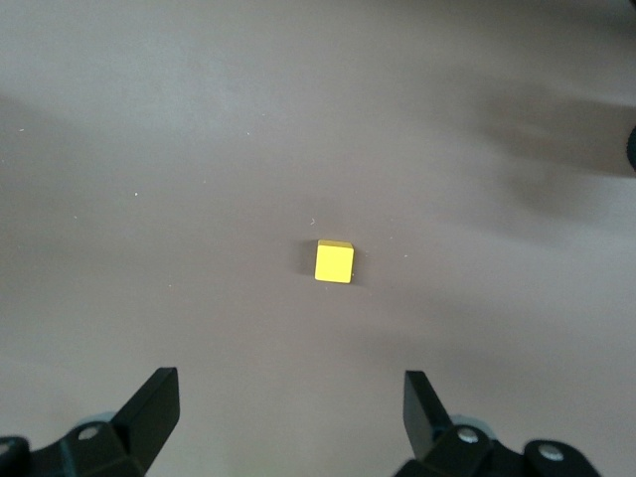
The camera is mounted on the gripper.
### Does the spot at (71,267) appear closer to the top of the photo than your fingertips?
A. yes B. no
A

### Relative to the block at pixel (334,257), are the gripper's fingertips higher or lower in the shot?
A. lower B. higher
A

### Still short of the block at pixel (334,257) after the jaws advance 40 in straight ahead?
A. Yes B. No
B

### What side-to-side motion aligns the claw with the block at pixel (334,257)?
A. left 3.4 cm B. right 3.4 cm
B

